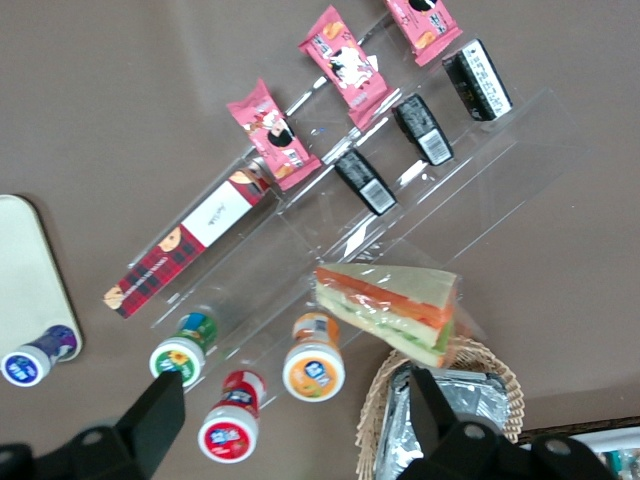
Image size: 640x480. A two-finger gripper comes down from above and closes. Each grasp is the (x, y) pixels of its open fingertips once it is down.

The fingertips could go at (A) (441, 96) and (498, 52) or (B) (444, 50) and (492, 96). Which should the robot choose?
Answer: A

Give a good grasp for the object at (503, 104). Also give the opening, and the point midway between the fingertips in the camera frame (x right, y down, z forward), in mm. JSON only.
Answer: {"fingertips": [[462, 39], [495, 121]], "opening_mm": 88, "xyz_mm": [157, -161, 387]}

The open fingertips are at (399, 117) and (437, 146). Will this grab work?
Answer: No

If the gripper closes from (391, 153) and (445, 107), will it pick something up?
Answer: Yes

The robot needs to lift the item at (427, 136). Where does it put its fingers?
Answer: [[398, 146], [439, 117]]

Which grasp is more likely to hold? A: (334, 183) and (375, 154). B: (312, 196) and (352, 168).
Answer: A

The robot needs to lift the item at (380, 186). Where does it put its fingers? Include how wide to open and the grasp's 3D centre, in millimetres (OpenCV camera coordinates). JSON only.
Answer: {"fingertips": [[344, 195], [381, 163]], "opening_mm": 53, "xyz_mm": [41, -66, 414]}

